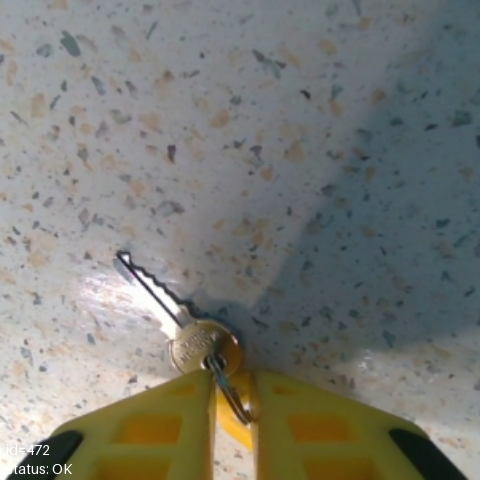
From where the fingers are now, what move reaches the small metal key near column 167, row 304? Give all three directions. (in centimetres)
1.6 to the left, then 1.8 up, then 1.0 forward

